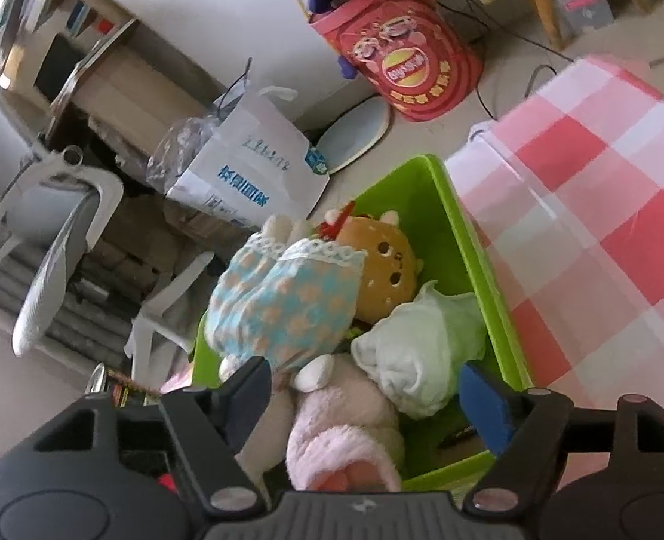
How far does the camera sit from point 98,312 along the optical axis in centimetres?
152.2

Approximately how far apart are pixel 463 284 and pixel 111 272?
1570mm

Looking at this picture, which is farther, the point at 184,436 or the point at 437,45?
the point at 437,45

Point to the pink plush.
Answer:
(343,423)

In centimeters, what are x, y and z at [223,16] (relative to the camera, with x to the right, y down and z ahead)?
(-30.6, -68.5, 104.7)

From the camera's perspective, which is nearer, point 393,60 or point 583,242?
point 583,242

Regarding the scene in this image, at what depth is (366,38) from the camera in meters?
0.819

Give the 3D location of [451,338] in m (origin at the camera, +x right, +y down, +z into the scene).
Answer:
(0.061, 0.036, 0.223)

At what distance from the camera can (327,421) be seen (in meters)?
0.207

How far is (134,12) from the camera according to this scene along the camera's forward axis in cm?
104.5

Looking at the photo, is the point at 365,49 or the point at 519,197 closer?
the point at 519,197

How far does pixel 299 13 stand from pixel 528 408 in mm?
1170

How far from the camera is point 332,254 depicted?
22.7cm

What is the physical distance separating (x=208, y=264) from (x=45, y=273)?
0.534 meters

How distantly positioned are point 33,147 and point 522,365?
122.3 centimetres

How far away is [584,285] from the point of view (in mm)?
218

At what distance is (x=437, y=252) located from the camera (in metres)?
0.307

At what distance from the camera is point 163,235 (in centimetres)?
173.8
